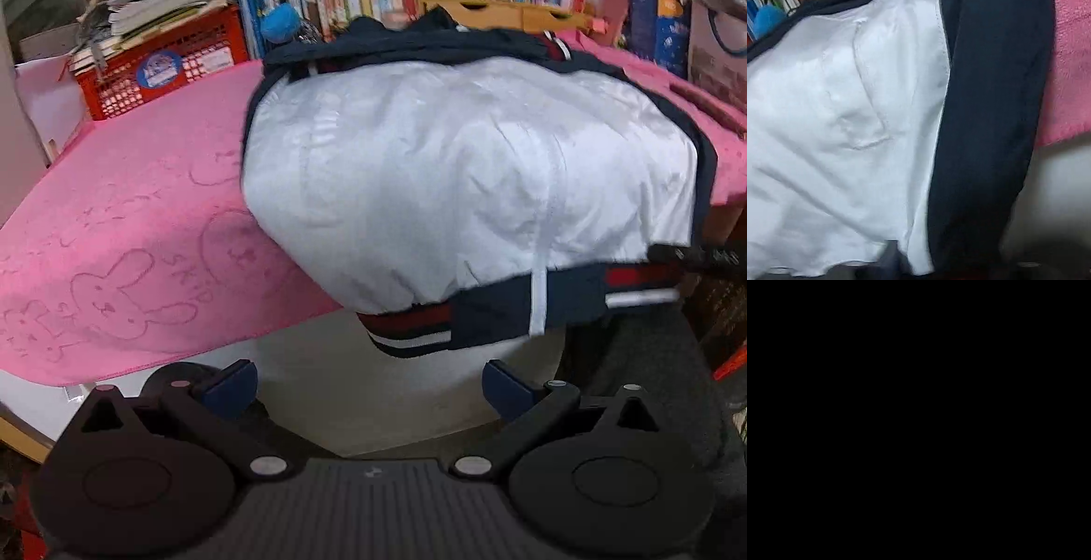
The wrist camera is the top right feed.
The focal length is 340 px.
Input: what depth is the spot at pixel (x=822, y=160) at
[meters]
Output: 0.154 meters
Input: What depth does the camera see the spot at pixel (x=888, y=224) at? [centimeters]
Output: 14.7 centimeters
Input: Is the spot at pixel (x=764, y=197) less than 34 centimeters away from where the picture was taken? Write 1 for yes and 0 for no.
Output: 1
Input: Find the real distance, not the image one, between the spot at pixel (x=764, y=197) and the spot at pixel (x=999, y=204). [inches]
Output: 4.6 inches
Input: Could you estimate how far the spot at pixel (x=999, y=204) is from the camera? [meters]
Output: 0.122 meters
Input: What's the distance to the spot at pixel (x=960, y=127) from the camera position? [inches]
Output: 4.8 inches
